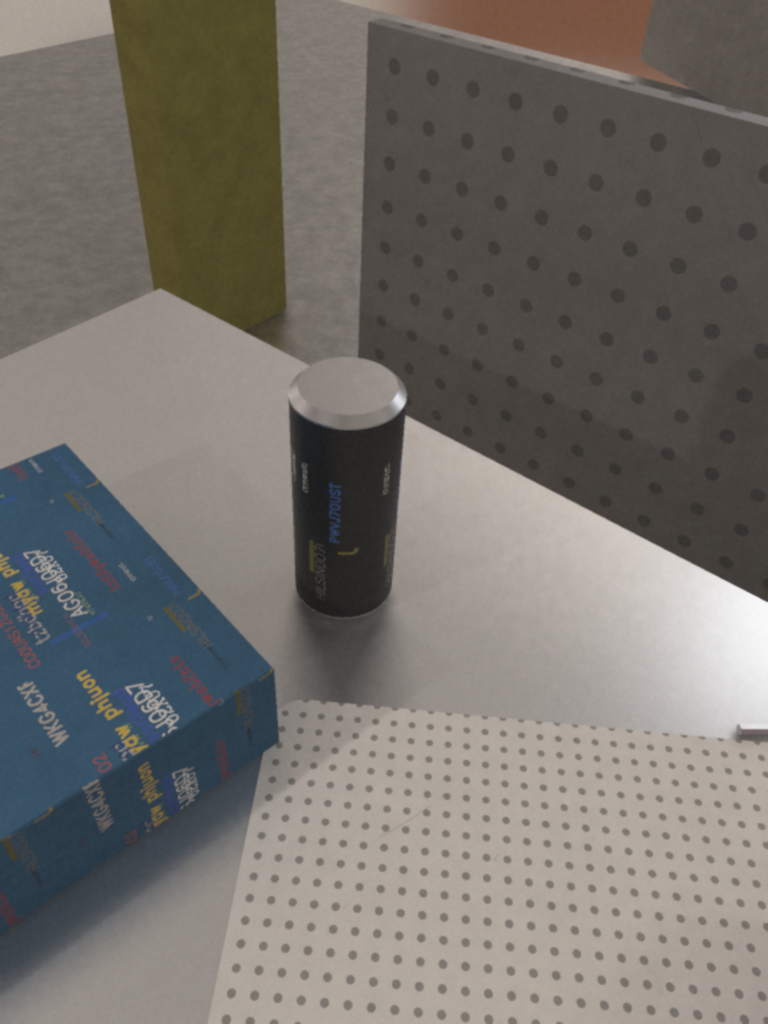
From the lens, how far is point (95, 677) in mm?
343

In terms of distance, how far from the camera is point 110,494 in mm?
424

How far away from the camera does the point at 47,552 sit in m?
0.392

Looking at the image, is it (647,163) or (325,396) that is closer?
(325,396)

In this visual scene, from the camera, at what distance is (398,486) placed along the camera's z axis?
0.402 meters

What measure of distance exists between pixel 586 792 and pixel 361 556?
15.1 cm

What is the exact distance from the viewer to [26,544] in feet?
1.297

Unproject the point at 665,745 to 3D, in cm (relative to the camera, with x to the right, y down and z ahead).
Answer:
(13.4, 11.1, 39.8)

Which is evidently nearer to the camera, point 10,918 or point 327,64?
point 10,918

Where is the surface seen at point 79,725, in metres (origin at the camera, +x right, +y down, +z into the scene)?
(-0.119, 0.083, 0.326)

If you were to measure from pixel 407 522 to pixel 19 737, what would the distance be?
0.825 ft

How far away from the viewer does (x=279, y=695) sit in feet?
1.340

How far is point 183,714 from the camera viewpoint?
332mm

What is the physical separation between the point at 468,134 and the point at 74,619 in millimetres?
586

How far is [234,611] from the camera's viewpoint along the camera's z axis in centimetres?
44.6

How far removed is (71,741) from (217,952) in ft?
0.325

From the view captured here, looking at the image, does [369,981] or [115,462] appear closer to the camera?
[369,981]
